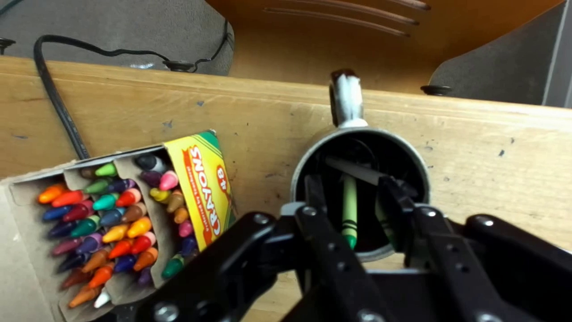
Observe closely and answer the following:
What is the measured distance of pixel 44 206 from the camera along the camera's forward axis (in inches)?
6.19

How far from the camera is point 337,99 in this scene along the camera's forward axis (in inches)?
6.69

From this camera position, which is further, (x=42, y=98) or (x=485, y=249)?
(x=42, y=98)

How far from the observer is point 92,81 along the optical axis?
0.261m

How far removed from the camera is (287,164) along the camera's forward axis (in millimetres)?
260

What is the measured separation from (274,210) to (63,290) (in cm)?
14.8

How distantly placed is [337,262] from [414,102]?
0.194 metres

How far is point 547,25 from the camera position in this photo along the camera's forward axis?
0.935 m

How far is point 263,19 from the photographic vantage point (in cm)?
50.2

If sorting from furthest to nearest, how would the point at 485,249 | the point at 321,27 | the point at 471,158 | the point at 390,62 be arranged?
1. the point at 390,62
2. the point at 321,27
3. the point at 471,158
4. the point at 485,249

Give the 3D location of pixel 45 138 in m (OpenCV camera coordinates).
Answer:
(-0.200, -0.020, 0.270)

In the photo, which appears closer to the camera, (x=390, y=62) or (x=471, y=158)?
(x=471, y=158)

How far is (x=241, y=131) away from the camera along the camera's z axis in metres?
0.258

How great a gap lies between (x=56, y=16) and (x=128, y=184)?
3.770ft

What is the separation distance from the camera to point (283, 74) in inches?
22.98

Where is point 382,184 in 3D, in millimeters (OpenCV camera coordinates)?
(46, 11, 159)

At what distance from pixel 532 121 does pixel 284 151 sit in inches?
7.33

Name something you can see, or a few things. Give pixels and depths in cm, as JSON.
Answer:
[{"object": "bench", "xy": [268, 127], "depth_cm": 25.6}, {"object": "yellow-green box", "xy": [200, 192], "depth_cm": 20.2}, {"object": "green crayon", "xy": [350, 210], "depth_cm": 19.3}, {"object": "crayons", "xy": [115, 233], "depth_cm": 16.6}]
